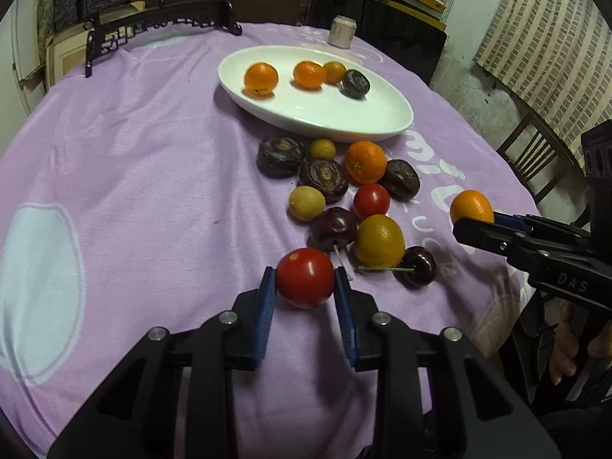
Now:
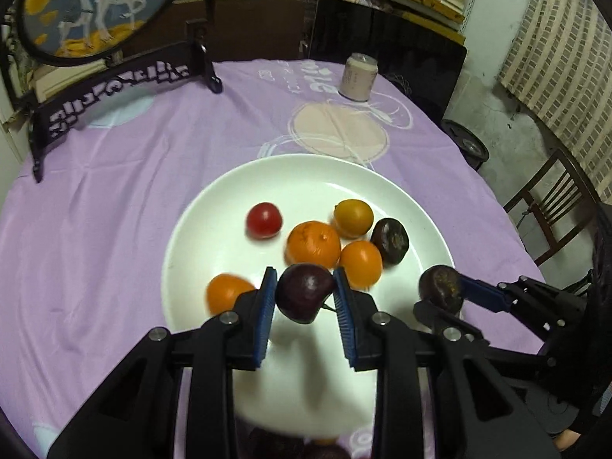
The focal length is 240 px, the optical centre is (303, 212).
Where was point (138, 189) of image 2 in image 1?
[188, 62]
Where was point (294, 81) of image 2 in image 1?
[293, 34]
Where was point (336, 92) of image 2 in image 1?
[325, 42]
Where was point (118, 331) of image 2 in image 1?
[166, 107]
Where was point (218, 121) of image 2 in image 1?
[241, 44]
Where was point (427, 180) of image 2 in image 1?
[390, 82]
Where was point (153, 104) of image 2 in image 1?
[188, 38]
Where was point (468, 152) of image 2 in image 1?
hidden
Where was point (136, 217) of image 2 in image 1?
[188, 70]
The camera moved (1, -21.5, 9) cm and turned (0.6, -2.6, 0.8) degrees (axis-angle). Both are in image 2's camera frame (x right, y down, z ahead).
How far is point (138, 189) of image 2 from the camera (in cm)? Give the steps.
Same point in image 1: (188, 62)
Lens distortion: too large to triangulate
Estimated depth ≈ 22.4 cm
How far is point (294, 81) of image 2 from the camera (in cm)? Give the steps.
Same point in image 1: (293, 34)
Lens distortion: too large to triangulate
Estimated depth ≈ 45.1 cm
